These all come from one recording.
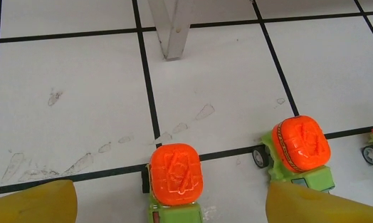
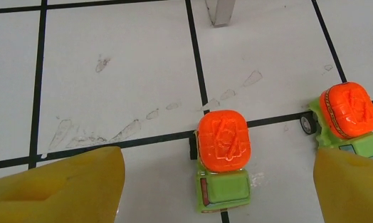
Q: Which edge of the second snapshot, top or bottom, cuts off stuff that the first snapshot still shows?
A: top
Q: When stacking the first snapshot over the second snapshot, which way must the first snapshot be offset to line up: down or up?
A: up
